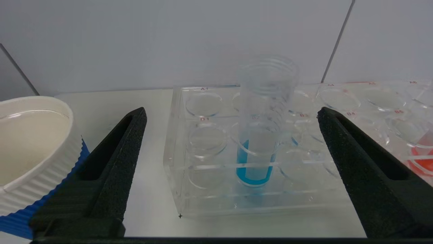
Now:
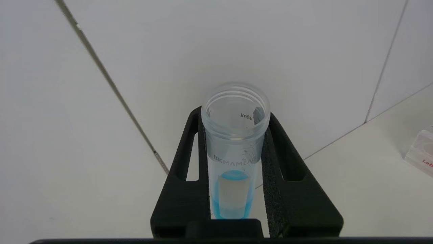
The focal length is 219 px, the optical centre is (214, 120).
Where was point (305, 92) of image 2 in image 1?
out of view
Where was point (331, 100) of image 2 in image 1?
out of view
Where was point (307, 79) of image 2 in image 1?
out of view
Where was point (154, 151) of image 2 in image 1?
out of view
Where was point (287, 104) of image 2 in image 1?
out of view
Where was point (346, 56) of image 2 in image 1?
out of view
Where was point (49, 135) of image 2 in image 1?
out of view
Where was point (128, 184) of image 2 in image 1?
out of view
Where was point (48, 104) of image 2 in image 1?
out of view
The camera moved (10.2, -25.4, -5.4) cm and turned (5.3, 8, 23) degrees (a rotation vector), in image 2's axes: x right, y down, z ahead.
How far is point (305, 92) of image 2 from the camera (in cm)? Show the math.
Same point in image 1: out of view, so can't triangulate
Depth by eye ≈ 33.4 cm
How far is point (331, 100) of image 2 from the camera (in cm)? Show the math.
Same point in image 1: out of view, so can't triangulate
Depth by eye ≈ 37.4 cm
